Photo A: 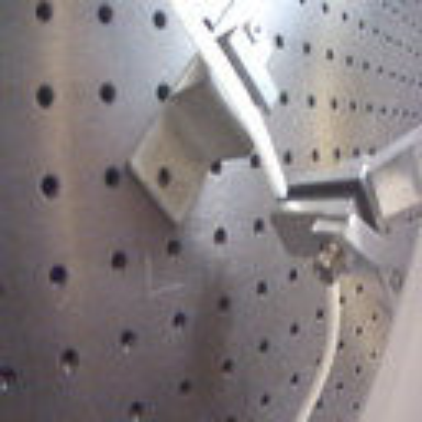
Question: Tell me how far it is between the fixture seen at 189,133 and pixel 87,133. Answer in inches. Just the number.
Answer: 1.7

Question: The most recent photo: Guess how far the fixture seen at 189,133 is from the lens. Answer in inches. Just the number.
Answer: 5.7

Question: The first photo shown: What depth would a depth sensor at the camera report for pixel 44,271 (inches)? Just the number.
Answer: 4.5

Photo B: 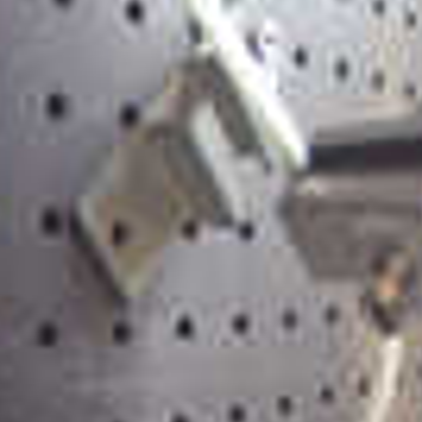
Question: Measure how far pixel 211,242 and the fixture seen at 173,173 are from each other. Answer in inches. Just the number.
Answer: 1.2

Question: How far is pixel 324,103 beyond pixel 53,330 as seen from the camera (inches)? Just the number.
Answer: 2.6

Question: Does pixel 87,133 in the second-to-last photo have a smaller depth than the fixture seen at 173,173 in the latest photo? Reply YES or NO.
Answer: YES.

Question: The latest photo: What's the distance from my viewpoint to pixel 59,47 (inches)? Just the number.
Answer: 7.1

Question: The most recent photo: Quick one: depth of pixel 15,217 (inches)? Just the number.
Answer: 6.9

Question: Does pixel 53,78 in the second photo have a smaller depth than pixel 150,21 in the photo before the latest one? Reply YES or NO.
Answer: NO.

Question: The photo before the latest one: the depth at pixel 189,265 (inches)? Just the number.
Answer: 5.9

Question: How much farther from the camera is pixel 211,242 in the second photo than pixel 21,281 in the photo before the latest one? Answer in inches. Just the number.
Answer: 4.4

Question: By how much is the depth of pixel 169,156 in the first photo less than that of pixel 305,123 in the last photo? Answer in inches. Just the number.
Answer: 4.2

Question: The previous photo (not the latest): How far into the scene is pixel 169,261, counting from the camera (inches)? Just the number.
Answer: 5.7

